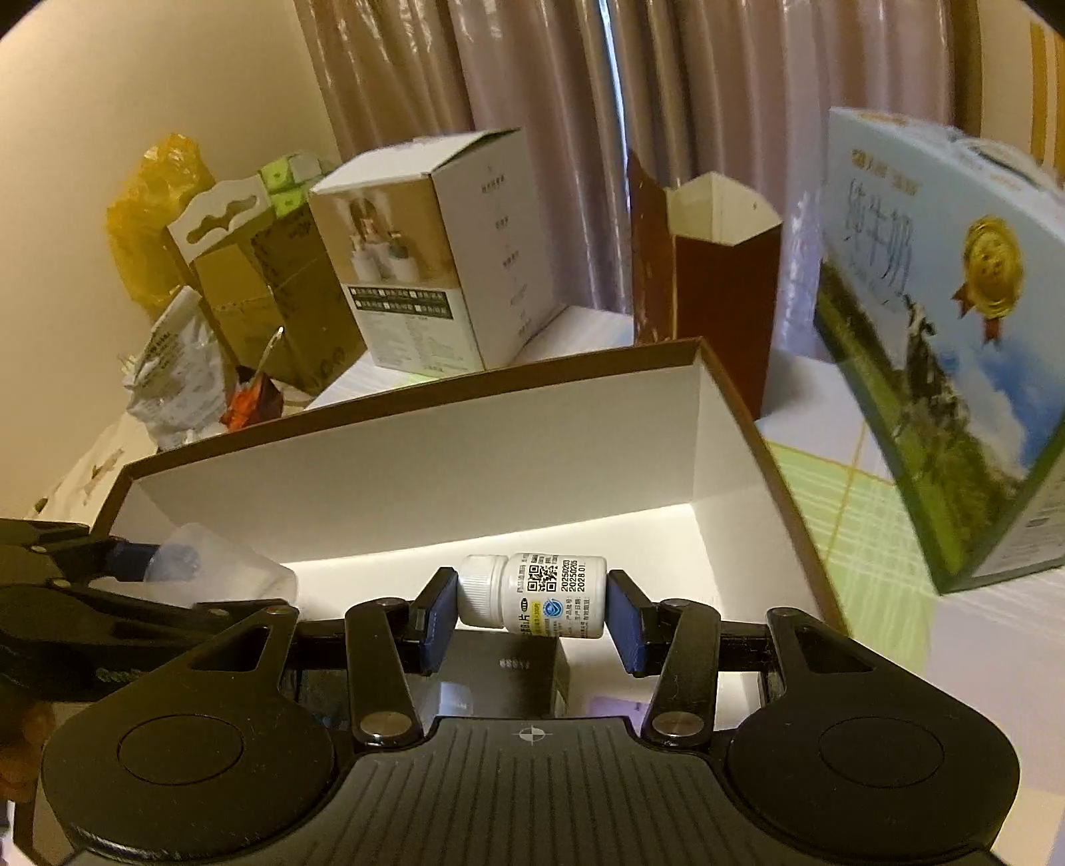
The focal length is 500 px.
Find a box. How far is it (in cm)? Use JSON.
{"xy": [430, 226], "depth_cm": 30.4}
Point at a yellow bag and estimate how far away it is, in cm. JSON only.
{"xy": [172, 172], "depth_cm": 91.8}
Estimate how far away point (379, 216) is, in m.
0.32
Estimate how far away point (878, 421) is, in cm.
28.5
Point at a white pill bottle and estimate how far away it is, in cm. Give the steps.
Position in the image: (526, 593)
Opposite edges: (529, 634), (534, 553)
Span in the image = √((534 - 529)² + (634 - 553)²) = 81 px
Real span ≈ 2.3 cm
Depth = focal length × real span / span in the image = 500 × 2.3 / 81 = 14.2 cm
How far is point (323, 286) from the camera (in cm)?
99.4
